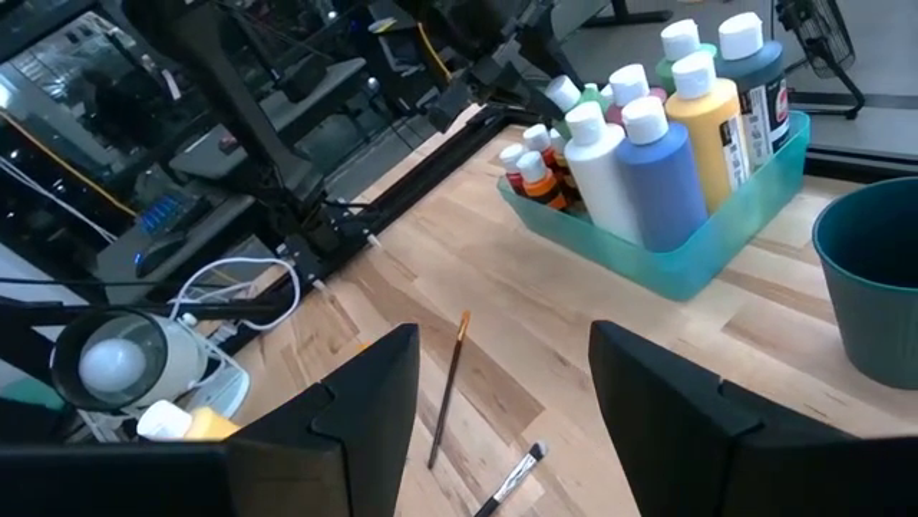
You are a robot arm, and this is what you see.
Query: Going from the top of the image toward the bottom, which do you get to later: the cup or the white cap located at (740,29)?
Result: the cup
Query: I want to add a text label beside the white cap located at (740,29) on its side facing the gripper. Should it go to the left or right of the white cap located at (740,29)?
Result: left
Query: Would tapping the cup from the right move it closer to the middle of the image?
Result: yes
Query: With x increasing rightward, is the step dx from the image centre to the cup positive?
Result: yes
